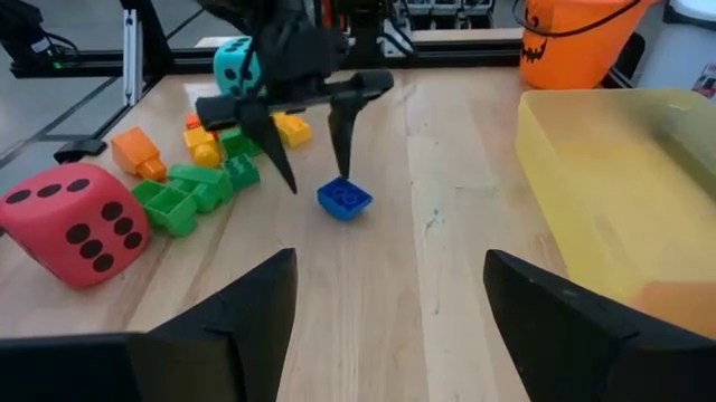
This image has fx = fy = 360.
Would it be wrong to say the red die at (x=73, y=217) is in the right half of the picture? yes
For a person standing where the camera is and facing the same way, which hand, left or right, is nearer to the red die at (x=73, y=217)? left
